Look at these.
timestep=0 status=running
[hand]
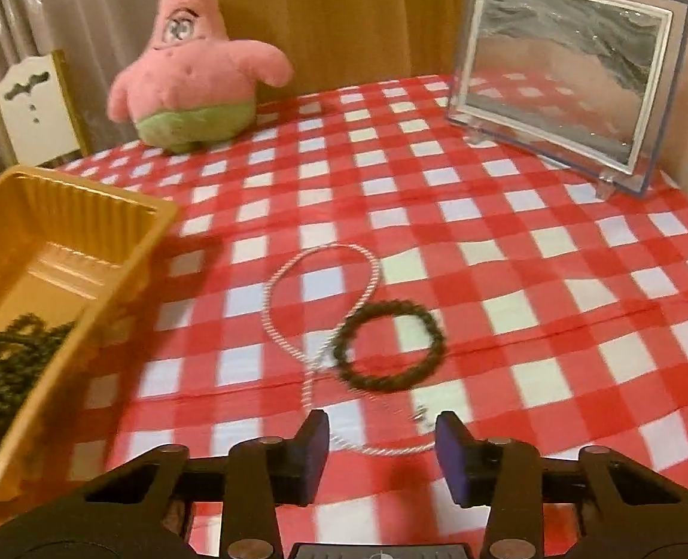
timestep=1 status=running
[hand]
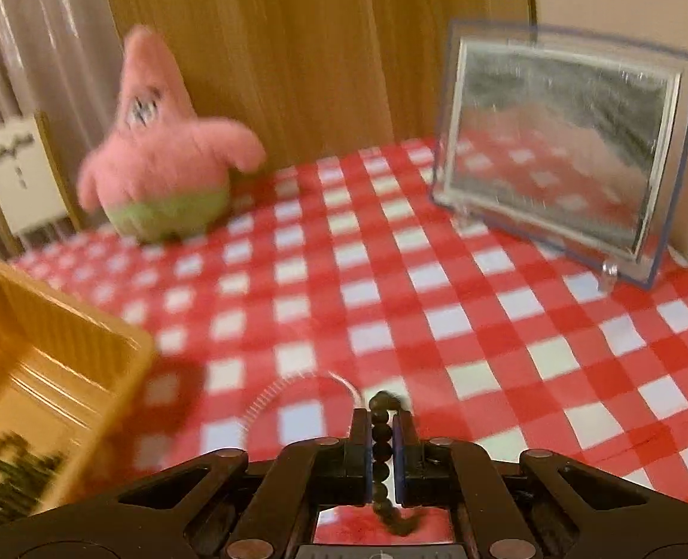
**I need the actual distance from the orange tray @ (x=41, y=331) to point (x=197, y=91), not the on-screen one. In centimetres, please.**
33.2 centimetres

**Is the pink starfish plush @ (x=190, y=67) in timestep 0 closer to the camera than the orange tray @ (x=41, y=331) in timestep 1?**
No

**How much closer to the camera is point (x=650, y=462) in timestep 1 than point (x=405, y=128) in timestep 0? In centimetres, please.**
27.1 centimetres

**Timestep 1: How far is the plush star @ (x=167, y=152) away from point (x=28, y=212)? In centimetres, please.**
132.2 centimetres

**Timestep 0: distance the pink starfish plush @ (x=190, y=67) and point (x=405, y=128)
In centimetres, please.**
24.6 centimetres

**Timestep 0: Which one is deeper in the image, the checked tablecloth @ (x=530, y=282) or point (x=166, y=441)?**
The checked tablecloth @ (x=530, y=282)

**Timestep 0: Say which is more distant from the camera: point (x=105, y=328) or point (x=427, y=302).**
Point (x=105, y=328)

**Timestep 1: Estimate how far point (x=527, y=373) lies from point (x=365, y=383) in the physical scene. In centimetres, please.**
10.2 centimetres

